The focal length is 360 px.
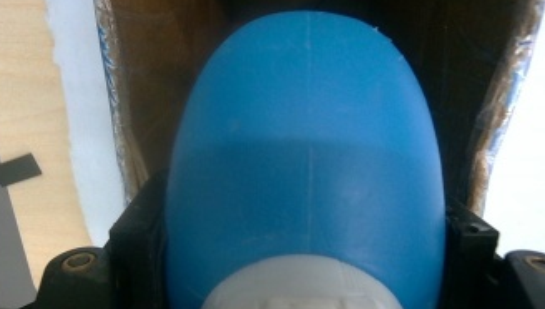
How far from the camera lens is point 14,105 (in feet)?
0.939

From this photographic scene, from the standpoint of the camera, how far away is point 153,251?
71mm

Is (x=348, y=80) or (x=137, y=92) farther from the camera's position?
(x=137, y=92)

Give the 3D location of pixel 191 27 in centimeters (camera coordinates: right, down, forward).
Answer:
(-3.4, -5.4, 15.3)

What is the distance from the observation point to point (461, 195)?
8.5cm

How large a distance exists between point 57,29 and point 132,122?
0.210 metres

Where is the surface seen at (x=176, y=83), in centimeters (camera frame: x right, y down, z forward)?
(-3.7, -2.7, 13.7)

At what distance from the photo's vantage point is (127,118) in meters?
0.100

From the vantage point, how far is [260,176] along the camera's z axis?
0.224 feet

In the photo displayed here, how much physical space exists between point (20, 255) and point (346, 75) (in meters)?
1.322

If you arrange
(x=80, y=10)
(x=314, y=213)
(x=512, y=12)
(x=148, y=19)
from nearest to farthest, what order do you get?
(x=314, y=213), (x=512, y=12), (x=148, y=19), (x=80, y=10)

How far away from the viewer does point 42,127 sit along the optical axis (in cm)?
29.0

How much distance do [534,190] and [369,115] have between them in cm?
26.8

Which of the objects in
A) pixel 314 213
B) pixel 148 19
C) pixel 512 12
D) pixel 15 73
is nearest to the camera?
pixel 314 213

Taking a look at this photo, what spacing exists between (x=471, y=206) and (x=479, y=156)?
0.065 feet

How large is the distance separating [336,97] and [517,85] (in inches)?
1.94

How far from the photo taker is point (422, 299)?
72 millimetres

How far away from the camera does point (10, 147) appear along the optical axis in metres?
0.299

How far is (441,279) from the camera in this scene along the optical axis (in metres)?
0.078

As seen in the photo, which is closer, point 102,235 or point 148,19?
point 148,19

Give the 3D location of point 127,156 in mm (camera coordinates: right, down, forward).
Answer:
(-43, 1, 103)

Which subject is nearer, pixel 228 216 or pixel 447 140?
pixel 228 216

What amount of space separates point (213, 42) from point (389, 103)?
0.439 feet
